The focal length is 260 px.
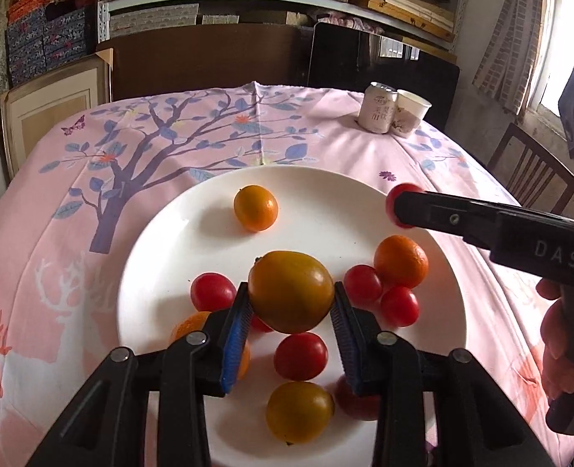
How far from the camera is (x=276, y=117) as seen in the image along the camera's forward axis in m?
0.421

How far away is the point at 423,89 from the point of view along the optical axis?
1.132 m

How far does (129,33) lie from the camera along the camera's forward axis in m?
0.686

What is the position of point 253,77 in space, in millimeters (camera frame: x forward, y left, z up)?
(985, 149, 687)

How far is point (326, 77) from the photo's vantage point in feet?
3.267

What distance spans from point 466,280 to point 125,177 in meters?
0.414

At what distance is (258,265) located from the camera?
0.108 m

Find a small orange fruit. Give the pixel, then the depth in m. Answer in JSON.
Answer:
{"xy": [255, 214], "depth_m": 0.210}

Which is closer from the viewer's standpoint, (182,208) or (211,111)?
(182,208)

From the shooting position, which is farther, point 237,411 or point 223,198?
point 223,198

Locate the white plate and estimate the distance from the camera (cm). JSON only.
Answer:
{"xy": [160, 244], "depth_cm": 18.1}

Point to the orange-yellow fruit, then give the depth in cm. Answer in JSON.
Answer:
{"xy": [290, 291], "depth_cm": 9.8}

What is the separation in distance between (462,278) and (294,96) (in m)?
0.481

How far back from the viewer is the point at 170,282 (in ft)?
0.575

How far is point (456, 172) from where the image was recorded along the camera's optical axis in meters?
0.380

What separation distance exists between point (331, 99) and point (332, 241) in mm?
439

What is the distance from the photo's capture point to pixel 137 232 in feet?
0.707

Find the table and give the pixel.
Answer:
(63, 184)

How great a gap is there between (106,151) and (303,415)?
1.321ft

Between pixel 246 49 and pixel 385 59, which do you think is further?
pixel 385 59

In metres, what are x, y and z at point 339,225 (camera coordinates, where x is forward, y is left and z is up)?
(0.244, -0.051, 0.007)
